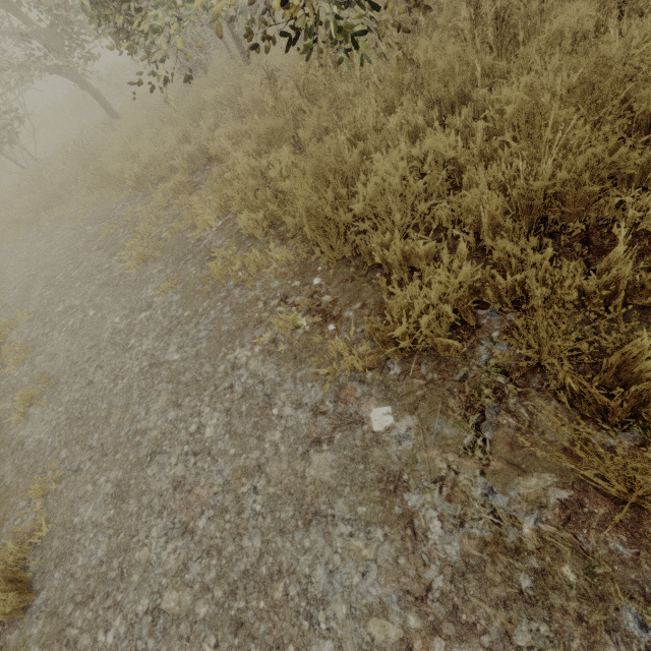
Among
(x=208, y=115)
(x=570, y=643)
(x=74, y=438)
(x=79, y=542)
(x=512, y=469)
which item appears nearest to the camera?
(x=570, y=643)

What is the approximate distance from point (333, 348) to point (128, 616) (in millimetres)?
1966

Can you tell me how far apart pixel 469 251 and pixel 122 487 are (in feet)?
10.3

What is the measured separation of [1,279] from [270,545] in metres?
9.40

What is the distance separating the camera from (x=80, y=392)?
3428 millimetres

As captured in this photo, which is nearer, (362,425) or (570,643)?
(570,643)

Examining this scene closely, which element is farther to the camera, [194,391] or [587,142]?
[194,391]

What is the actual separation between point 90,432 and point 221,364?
1.42m

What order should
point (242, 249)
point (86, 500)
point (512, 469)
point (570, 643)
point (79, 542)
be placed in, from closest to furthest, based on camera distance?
1. point (570, 643)
2. point (512, 469)
3. point (79, 542)
4. point (86, 500)
5. point (242, 249)

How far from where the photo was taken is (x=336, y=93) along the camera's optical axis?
4.56 m

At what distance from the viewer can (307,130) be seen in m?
3.98

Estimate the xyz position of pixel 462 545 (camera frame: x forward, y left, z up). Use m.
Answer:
(1.46, -0.62, -0.99)

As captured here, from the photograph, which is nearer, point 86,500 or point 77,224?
point 86,500

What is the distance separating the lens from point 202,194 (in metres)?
5.30

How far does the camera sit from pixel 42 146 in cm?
1938

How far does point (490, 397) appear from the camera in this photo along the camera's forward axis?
5.85 feet

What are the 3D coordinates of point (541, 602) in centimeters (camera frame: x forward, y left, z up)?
(127, -84, -108)

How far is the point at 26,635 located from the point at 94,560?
0.52m

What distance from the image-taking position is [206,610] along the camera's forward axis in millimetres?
1724

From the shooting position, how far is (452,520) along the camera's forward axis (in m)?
1.53

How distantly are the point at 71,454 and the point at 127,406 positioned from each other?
0.61m

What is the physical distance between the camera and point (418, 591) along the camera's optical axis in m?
1.43

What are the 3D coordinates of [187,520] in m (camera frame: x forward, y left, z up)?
(2.07, 0.88, -1.24)
